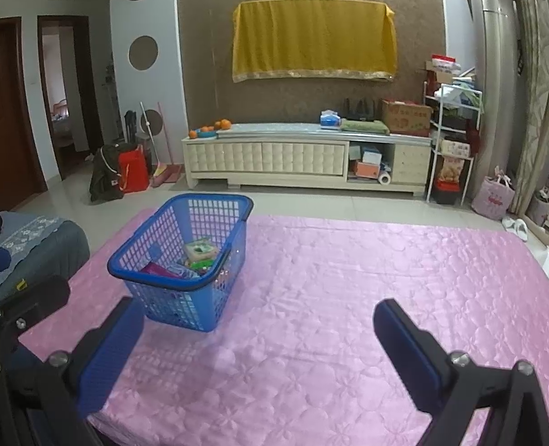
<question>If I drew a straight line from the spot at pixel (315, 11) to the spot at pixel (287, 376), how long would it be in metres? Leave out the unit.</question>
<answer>2.02</answer>
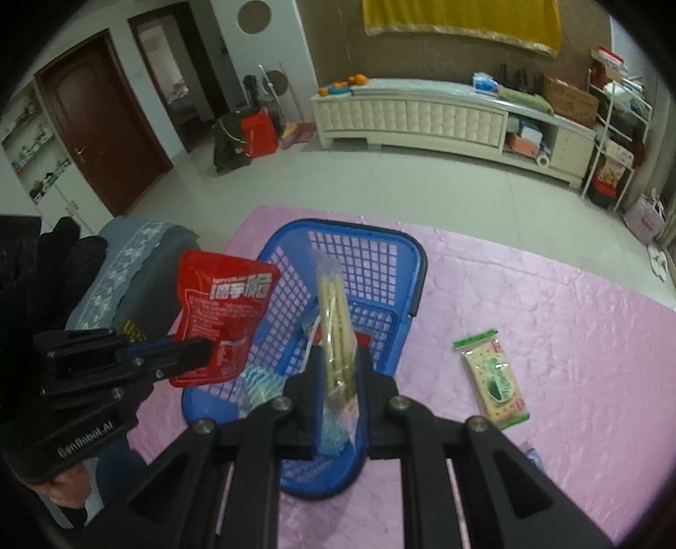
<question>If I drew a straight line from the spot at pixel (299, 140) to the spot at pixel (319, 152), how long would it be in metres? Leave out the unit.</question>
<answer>0.34</answer>
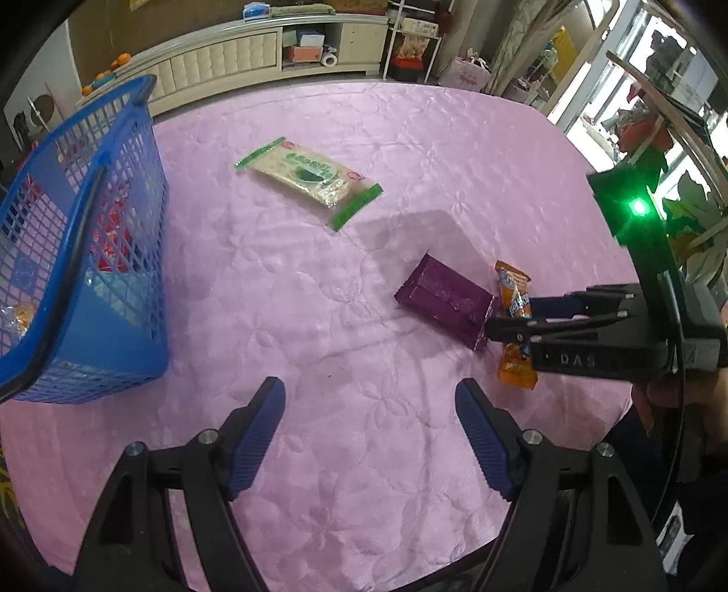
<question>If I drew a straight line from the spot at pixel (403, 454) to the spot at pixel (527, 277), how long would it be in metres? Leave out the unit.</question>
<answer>0.18</answer>
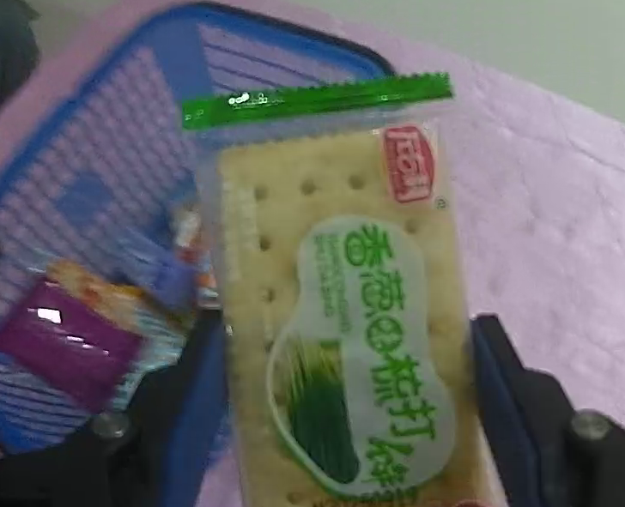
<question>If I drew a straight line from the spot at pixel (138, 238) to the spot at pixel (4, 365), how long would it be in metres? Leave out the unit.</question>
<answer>0.12</answer>
